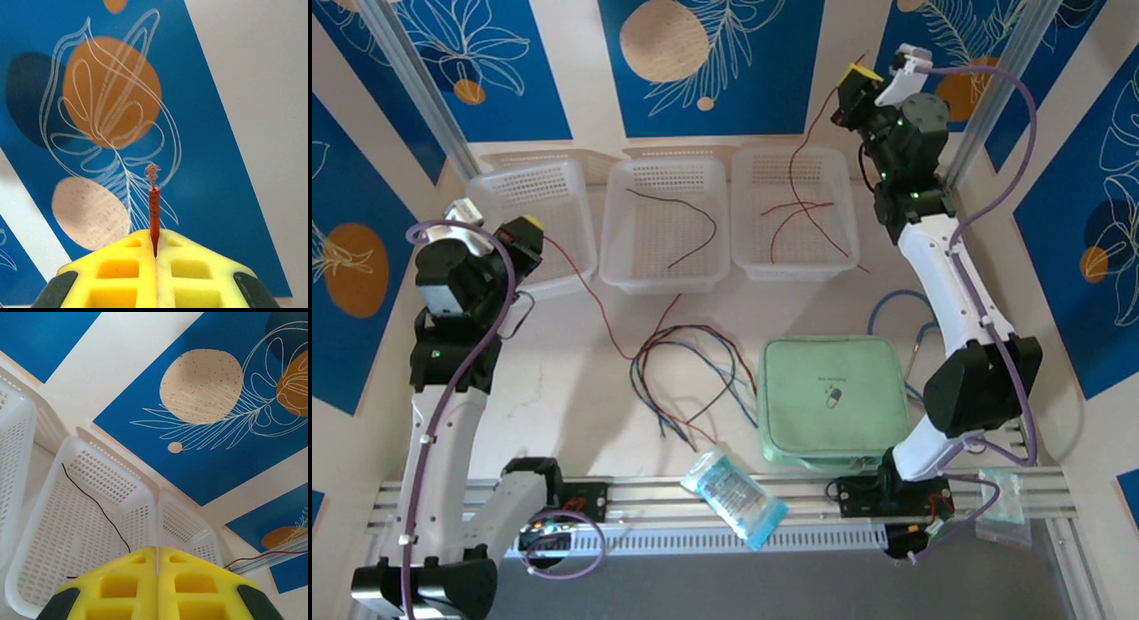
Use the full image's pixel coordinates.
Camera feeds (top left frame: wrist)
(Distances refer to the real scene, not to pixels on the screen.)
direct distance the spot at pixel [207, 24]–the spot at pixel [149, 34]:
3 inches
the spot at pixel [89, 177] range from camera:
17 inches
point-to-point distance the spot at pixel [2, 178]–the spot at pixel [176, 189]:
15 inches
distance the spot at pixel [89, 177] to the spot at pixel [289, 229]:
13 inches
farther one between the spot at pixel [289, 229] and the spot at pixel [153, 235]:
The spot at pixel [289, 229]
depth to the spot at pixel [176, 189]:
16 inches
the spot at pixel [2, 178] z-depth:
20 inches
